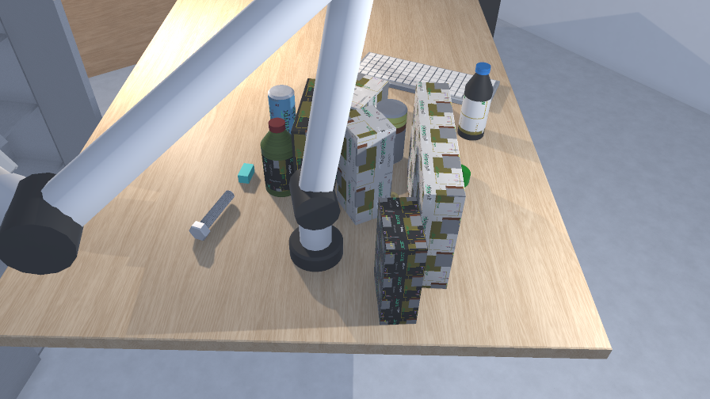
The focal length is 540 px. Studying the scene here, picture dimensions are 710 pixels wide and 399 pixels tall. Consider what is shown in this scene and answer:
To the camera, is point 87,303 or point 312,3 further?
point 87,303

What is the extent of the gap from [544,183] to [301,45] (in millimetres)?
786

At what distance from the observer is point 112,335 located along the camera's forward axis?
2.673ft

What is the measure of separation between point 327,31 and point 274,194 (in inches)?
17.59

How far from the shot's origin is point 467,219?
101.1 cm

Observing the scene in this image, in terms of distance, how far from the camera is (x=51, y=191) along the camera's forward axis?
52.8 centimetres

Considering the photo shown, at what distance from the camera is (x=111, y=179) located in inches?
21.30

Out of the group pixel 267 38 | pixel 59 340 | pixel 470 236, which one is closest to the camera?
pixel 267 38

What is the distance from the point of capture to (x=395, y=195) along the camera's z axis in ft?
3.401

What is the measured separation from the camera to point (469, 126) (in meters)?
1.173

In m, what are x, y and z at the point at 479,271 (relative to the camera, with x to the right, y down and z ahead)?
(0.210, 0.123, 0.918)

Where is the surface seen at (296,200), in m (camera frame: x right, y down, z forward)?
(-0.088, 0.002, 0.822)

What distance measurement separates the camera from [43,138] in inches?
65.57

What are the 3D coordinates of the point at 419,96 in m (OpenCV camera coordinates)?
(0.112, -0.179, 0.940)

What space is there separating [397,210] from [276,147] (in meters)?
0.305

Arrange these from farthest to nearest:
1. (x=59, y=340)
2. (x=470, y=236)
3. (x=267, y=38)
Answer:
(x=470, y=236) → (x=59, y=340) → (x=267, y=38)

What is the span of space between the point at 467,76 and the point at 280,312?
0.817 metres

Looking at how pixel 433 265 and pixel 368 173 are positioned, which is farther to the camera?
pixel 368 173

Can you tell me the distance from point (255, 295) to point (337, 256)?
149mm

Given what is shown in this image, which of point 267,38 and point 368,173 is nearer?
point 267,38

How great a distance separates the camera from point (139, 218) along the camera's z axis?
3.280 ft

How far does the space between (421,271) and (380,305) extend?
0.319 feet

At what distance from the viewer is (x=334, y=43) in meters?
0.665
